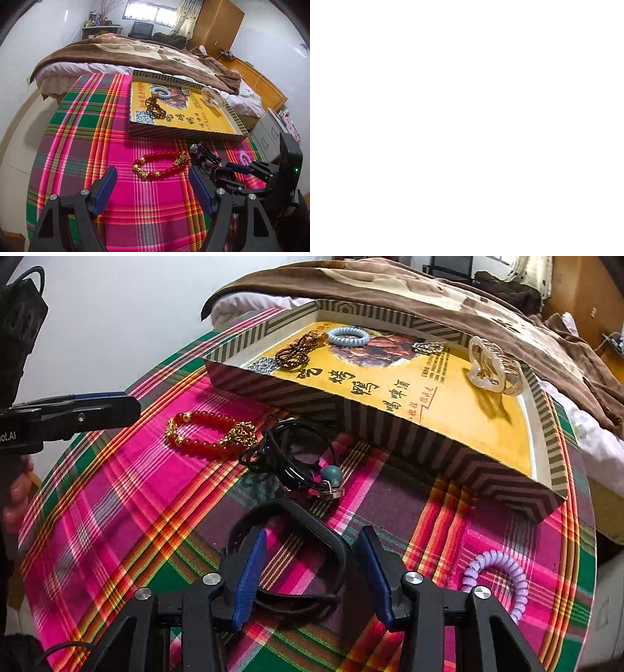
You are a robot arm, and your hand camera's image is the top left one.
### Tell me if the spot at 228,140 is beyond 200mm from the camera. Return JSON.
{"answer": true}

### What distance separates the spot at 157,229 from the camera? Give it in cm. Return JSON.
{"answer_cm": 11.9}

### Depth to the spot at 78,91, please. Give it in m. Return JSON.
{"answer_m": 0.250}

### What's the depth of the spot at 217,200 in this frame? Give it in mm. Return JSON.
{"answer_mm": 68}

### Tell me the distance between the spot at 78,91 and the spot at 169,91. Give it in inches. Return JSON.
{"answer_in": 10.2}

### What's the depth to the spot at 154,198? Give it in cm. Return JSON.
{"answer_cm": 14.8}

